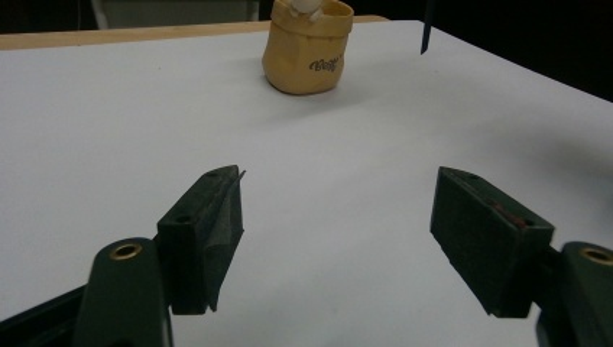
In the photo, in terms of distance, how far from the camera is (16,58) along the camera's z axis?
289mm

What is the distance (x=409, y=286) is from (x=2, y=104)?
31.8 centimetres

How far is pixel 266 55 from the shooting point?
0.314 metres

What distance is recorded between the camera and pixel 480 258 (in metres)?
0.078

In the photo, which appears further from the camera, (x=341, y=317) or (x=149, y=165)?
(x=149, y=165)

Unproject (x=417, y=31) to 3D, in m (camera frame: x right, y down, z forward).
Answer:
(0.205, -0.265, 0.580)

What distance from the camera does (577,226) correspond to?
24.3 cm

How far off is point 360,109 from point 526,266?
270 millimetres

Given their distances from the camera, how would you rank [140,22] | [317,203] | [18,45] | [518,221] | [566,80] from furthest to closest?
[140,22] → [566,80] → [18,45] → [317,203] → [518,221]

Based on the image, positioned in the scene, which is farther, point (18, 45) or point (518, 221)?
point (18, 45)

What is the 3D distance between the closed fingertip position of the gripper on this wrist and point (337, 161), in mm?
142

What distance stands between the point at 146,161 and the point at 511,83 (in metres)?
0.491

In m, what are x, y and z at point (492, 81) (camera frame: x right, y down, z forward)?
(0.266, -0.132, 0.447)

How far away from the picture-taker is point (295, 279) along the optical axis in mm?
170

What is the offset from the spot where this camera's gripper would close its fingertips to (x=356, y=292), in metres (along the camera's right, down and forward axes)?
(0.017, 0.057, 0.056)

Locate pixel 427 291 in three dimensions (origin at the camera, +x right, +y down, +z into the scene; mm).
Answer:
(68, 67, 178)

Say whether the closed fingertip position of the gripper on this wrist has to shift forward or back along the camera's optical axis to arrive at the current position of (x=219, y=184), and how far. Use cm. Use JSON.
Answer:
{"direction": "back", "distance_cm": 3.0}

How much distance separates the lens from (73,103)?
25.3 cm

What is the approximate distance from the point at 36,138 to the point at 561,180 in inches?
16.97

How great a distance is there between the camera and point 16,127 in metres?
0.221

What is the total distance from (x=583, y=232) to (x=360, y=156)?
0.178 m

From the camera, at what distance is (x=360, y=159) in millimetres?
260

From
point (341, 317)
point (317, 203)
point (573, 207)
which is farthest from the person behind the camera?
point (573, 207)

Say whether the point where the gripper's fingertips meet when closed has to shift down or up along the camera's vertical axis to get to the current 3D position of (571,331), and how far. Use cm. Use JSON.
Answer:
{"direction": "down", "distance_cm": 2.2}

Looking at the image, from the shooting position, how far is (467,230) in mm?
83

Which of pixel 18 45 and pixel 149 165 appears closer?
pixel 149 165
